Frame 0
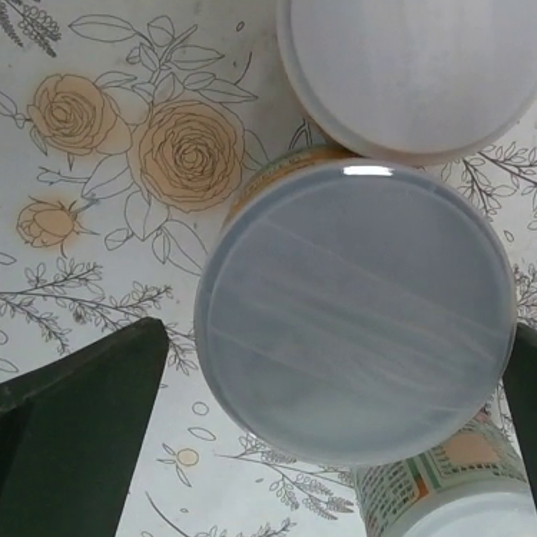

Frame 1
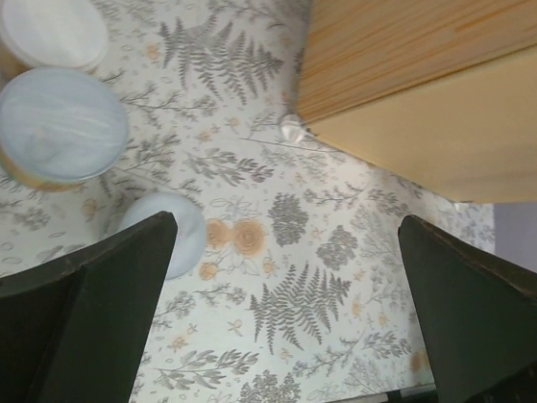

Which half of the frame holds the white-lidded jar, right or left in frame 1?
left
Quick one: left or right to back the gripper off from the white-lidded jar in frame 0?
left
